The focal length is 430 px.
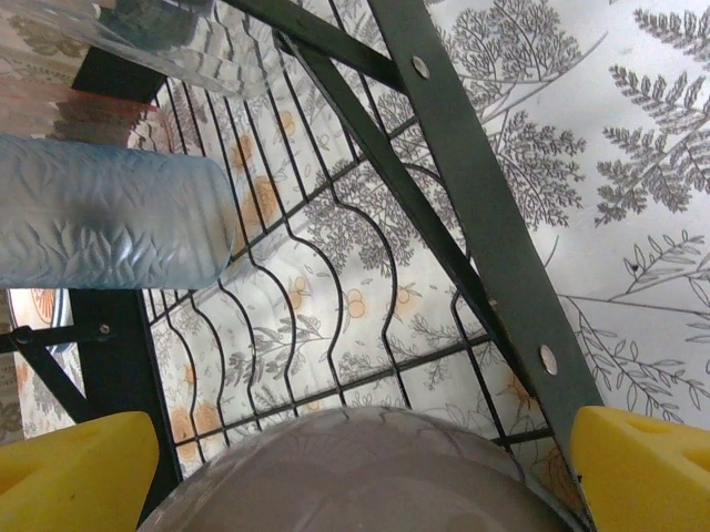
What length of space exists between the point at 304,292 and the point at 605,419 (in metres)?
0.19

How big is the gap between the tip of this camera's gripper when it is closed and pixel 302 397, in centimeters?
17.1

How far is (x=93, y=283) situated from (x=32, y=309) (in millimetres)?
391

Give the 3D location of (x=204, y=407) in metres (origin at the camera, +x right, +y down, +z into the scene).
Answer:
(-0.116, 0.107, 0.326)

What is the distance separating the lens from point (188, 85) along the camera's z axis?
1.071 ft

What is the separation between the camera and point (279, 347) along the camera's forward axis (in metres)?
0.27

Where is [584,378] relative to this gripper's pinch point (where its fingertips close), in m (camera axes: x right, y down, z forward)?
(0.077, 0.003, 0.055)

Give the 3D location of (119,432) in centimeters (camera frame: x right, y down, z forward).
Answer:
(-4.5, 3.2, 8.1)

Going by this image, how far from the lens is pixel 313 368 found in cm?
24.9

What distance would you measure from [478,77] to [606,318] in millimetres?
109

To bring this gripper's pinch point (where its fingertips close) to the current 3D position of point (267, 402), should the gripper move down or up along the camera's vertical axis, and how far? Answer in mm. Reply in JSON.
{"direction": "down", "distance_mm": 52}

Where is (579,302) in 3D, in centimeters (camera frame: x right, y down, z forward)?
(8.1, 1.3, 15.8)

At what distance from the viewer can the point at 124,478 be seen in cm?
8.2

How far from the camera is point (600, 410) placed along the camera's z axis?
0.09m

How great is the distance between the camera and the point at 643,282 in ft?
0.48

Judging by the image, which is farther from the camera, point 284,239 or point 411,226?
point 284,239

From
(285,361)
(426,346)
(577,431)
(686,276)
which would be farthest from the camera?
(285,361)

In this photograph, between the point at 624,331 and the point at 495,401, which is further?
the point at 495,401

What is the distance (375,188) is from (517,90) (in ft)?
0.26

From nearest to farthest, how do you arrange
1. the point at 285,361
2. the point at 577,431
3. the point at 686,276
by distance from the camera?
the point at 577,431 < the point at 686,276 < the point at 285,361

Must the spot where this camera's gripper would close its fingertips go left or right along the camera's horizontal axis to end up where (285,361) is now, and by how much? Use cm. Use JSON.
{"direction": "left", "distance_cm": 4.5}

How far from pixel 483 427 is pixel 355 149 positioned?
0.480 feet

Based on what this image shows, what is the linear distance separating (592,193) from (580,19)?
0.06 metres

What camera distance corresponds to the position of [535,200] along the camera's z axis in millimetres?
167

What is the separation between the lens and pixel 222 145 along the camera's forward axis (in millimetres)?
300

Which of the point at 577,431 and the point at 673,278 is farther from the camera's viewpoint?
the point at 673,278

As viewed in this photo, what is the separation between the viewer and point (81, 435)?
0.08m
